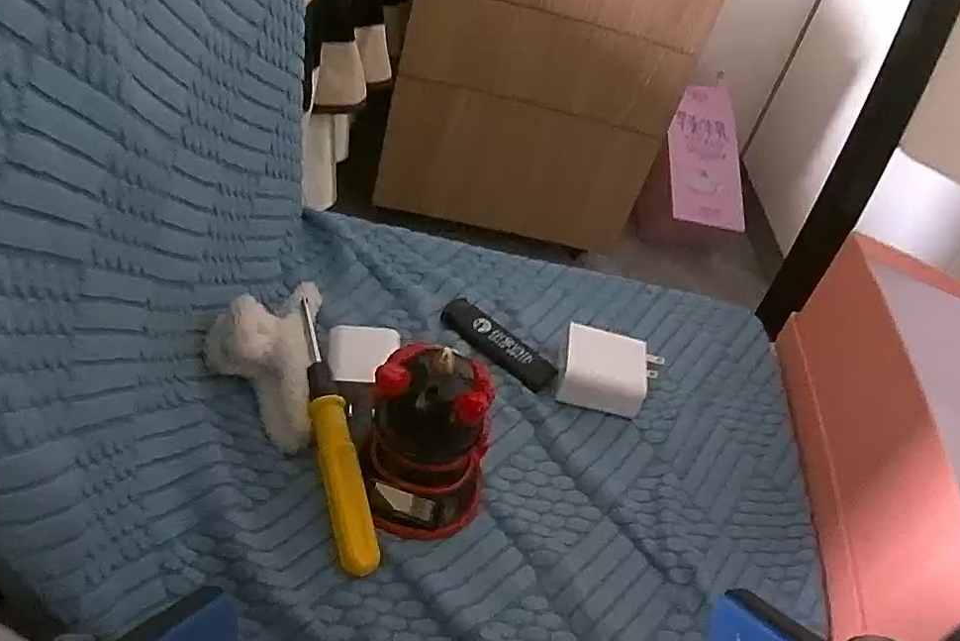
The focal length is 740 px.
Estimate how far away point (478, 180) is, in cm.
110.8
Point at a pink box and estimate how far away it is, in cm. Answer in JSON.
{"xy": [690, 200], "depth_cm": 124.9}
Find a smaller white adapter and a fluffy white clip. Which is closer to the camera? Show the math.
Smaller white adapter: at (608, 375), depth: about 44.5 cm
Fluffy white clip: at (250, 344), depth: about 38.1 cm
Comparison: 38.1 < 44.5
Closer to the camera: fluffy white clip
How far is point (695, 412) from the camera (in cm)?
47.7
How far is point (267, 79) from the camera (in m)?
0.381
